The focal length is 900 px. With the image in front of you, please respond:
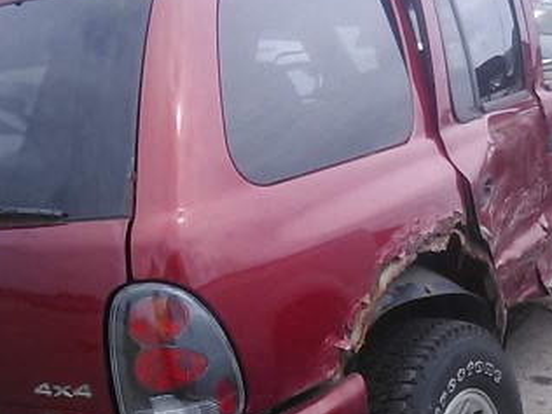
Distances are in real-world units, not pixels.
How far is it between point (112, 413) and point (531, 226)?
2065 millimetres

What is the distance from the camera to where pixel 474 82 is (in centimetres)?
307

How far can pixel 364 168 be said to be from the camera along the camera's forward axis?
2.38 meters

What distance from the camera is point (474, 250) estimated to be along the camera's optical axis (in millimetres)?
2737

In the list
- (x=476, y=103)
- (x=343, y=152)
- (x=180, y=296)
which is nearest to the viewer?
(x=180, y=296)

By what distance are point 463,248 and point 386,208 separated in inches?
18.0

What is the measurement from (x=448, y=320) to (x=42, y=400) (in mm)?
1230

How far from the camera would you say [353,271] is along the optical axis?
86.2 inches

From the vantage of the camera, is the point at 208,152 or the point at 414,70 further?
the point at 414,70

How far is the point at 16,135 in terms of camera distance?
2103mm

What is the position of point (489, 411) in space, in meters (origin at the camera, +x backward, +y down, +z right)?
(-2.69, 0.62, 0.65)

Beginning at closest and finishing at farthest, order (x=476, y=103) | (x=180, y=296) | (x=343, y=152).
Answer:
1. (x=180, y=296)
2. (x=343, y=152)
3. (x=476, y=103)

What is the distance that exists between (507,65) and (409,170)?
107 cm

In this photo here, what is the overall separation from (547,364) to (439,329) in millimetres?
1984

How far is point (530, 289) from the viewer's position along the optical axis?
137 inches

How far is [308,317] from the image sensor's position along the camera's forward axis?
6.72 feet

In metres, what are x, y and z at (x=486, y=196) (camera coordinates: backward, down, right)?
(-2.87, -0.03, 0.67)

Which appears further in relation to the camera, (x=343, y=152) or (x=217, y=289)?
(x=343, y=152)

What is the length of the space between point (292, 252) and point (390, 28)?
0.98 meters

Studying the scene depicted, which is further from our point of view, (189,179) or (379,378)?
(379,378)

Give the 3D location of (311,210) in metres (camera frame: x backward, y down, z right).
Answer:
(-2.14, 0.01, 0.08)

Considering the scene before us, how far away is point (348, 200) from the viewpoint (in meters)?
2.26

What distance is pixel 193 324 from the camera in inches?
72.7
